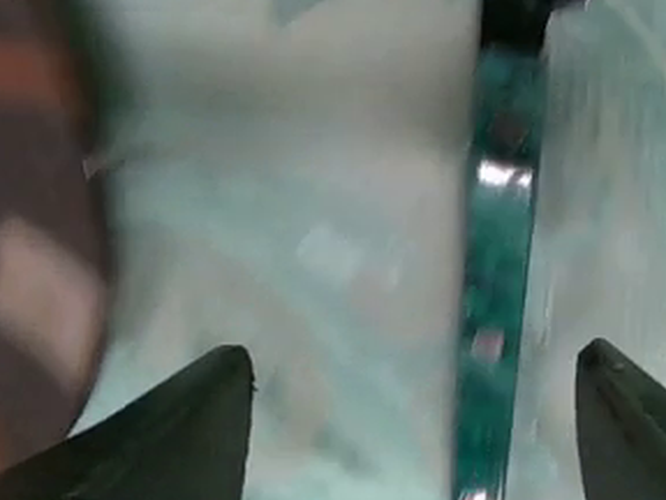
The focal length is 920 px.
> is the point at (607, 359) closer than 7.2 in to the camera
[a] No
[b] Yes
b
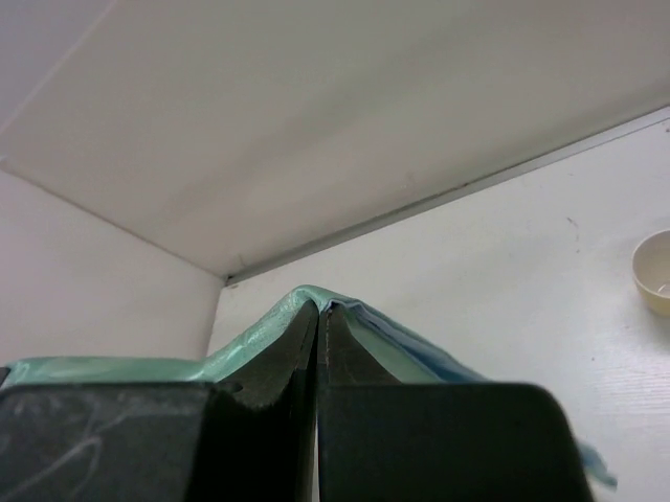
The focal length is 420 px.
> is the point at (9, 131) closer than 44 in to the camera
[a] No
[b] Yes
b
